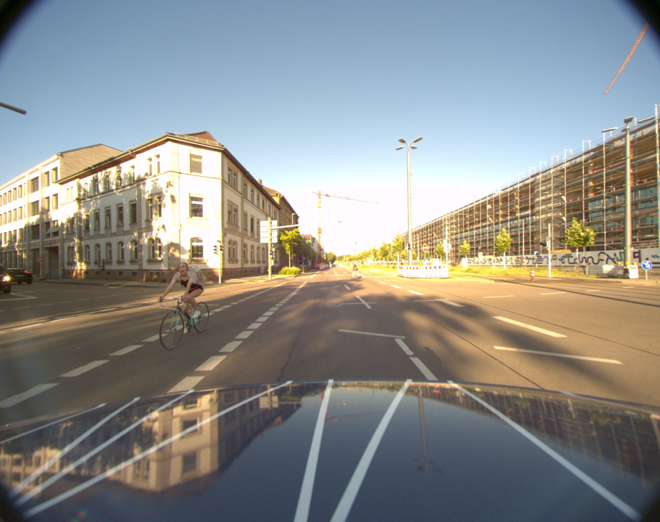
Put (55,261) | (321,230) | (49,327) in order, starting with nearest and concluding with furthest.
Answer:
(49,327), (55,261), (321,230)

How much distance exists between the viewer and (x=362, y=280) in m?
20.4

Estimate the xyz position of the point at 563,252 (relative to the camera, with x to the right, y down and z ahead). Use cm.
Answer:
(3696, -174, 3696)

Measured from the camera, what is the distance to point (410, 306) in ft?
27.0

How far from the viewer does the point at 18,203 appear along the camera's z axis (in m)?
37.7

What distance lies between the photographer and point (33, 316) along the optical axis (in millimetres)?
7521

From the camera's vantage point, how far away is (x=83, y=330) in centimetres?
593

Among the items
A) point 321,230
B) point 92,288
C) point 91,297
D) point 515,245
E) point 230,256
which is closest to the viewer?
point 91,297

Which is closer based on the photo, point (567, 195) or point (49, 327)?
point (49, 327)

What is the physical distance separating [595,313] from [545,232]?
57.8 metres

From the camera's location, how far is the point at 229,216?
23.5 m

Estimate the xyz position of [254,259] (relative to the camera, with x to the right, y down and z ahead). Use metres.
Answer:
(-10.12, -0.54, 30.67)

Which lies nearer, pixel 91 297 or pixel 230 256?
pixel 91 297

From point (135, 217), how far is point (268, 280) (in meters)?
14.3

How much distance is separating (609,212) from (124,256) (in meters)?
67.2

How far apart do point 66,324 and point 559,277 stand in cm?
2994

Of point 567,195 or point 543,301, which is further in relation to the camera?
point 567,195

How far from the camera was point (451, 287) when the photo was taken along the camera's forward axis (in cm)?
1345

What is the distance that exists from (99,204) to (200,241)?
49.9 ft

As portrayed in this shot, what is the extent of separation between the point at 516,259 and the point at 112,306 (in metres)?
61.8

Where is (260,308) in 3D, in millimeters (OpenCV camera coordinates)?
(-2621, 1650, 8518)

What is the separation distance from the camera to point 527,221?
2118 inches

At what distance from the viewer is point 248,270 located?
2839 centimetres
